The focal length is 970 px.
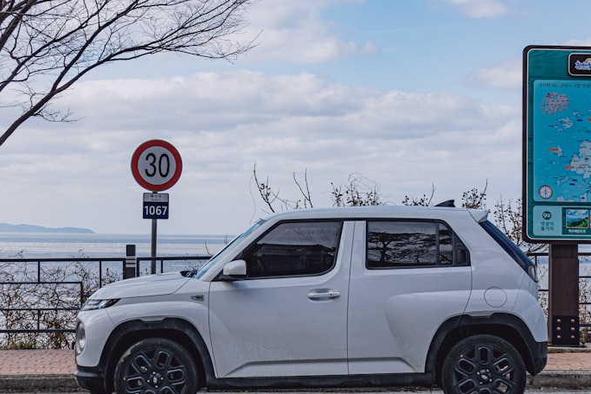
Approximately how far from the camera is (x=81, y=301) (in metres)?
14.3

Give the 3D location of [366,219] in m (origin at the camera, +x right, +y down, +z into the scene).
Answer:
(0.61, 0.20, 8.27)

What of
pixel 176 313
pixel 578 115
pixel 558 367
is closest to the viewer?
pixel 176 313

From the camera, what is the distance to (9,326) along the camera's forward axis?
14258 millimetres

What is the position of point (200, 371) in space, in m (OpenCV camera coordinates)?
(-0.78, 1.44, 8.07)

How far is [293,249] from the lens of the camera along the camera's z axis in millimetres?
8228

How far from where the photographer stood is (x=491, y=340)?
26.5 feet

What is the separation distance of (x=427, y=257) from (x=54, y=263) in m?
7.89

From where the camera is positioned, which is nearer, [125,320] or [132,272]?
[125,320]

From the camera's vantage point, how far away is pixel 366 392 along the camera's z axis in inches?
392

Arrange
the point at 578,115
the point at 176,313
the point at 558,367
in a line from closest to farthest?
the point at 176,313 < the point at 558,367 < the point at 578,115

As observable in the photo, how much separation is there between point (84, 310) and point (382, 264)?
8.39ft

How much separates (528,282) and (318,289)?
1.81 meters

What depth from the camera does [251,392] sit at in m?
10.2

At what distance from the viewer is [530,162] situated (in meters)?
12.3

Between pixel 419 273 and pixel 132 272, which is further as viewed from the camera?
pixel 132 272

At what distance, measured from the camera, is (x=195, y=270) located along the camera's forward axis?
28.6 ft

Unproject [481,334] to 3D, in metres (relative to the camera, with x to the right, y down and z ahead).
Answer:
(1.56, 1.16, 8.13)

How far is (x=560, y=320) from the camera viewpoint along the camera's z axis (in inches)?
486

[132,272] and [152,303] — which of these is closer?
[152,303]

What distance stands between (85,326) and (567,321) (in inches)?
264

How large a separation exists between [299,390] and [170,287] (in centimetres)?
271

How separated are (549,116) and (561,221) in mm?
1357
